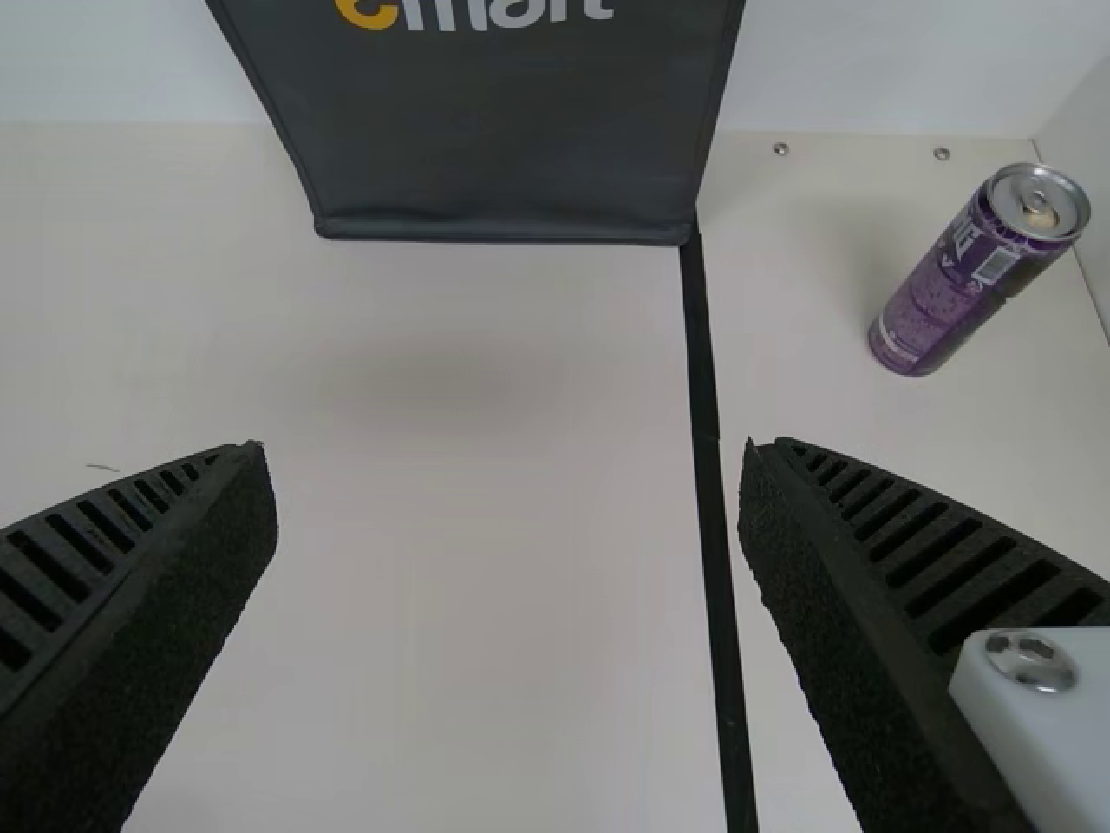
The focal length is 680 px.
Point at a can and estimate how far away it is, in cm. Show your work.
Pixel: (946, 301)
Endpoints: (942, 234), (1005, 301)
Size in pixels = √((1005 - 942)² + (301 - 234)²) = 92 px
Real size ≈ 5.4 cm
Depth = focal length × real size / size in pixels = 680 × 5.4 / 92 = 39.9 cm
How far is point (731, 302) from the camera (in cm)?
52.0
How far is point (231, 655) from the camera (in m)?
0.406
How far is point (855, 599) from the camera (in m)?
0.076
